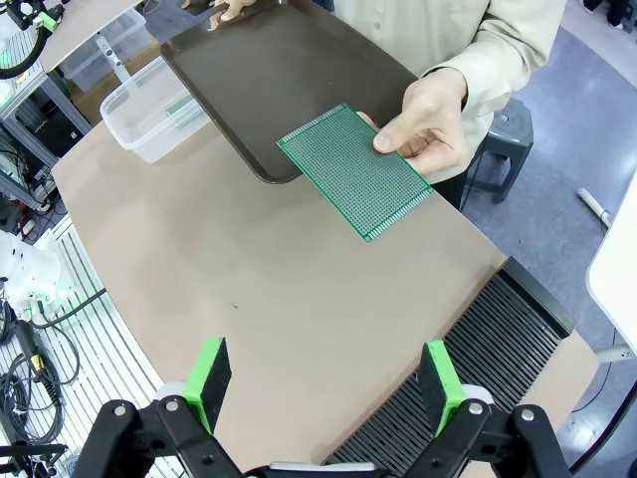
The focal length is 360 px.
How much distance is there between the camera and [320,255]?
0.616 meters

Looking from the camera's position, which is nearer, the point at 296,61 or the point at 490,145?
the point at 296,61

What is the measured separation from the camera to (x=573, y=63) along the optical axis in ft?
6.318

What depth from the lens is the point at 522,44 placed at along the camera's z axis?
394mm

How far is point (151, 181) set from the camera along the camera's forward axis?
2.253 ft

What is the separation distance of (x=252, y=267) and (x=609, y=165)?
2.225 m

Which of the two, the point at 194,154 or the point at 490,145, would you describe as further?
the point at 490,145

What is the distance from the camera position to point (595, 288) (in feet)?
1.845

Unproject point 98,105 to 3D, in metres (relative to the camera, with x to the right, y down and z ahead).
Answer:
(-1.228, -0.799, 1.610)

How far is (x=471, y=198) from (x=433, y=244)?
114.5cm

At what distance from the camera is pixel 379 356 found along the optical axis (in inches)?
21.83

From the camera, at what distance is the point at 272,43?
53.9 centimetres

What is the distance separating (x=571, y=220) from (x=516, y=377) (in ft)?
4.806

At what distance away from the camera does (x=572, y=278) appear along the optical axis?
1429 mm

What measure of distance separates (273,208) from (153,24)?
8.396 ft

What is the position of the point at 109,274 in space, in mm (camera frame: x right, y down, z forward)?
(-415, 52, 626)

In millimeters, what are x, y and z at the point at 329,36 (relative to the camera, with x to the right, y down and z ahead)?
(20, -371, 548)

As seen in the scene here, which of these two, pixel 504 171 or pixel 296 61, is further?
pixel 504 171

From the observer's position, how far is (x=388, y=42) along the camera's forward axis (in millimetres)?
534

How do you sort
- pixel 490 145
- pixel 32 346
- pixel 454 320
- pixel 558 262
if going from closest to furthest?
pixel 454 320, pixel 32 346, pixel 490 145, pixel 558 262

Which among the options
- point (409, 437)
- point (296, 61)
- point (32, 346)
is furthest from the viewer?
point (32, 346)

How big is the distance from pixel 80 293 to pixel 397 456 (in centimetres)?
80.0

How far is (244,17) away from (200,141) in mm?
278
